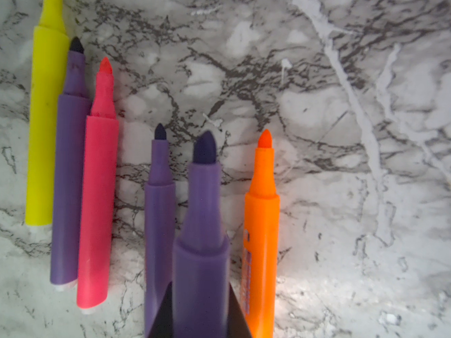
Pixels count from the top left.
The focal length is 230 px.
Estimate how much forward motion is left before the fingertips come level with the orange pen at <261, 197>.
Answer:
17 mm along the approach axis.
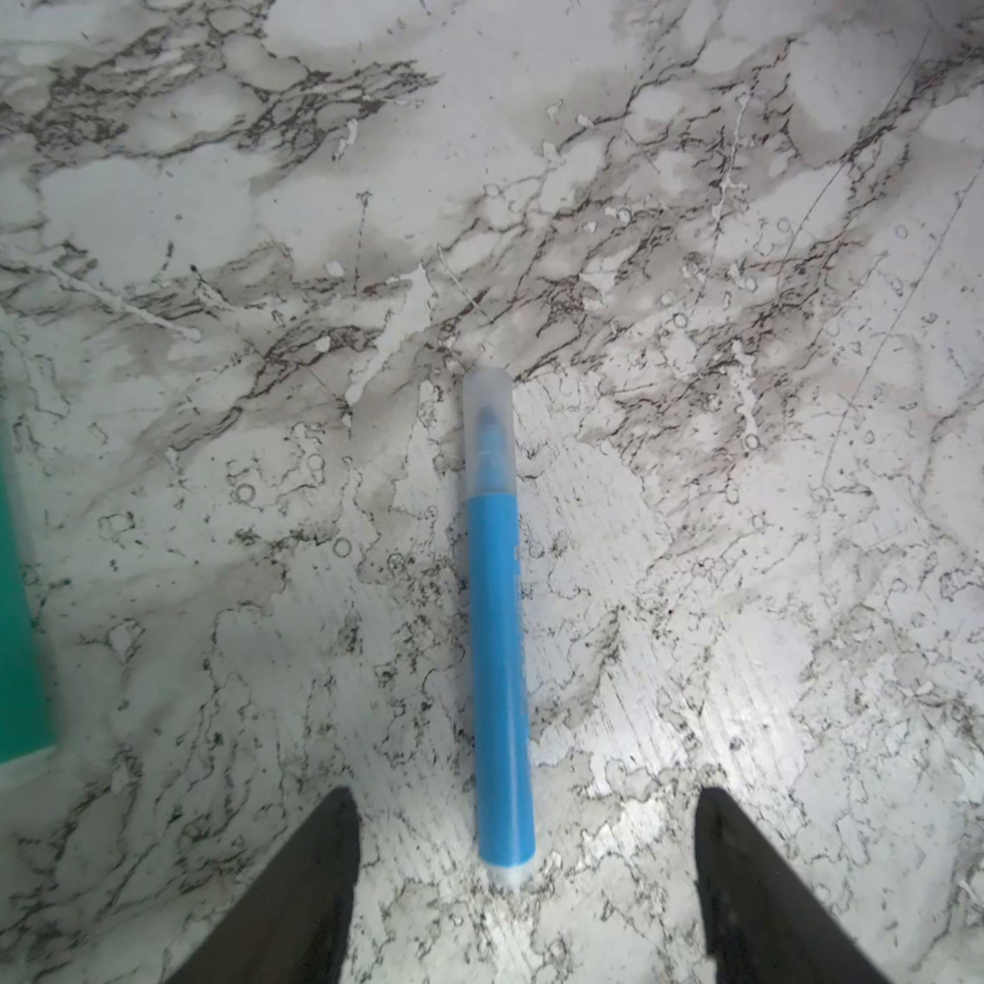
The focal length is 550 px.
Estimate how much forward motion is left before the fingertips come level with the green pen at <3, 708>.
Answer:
32 mm along the approach axis.
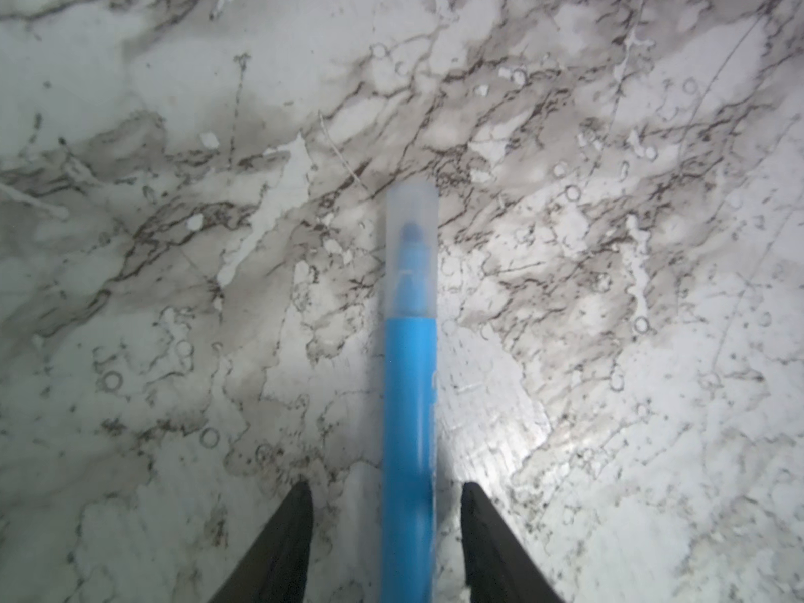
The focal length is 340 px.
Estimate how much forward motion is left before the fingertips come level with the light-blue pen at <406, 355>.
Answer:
14 mm along the approach axis.
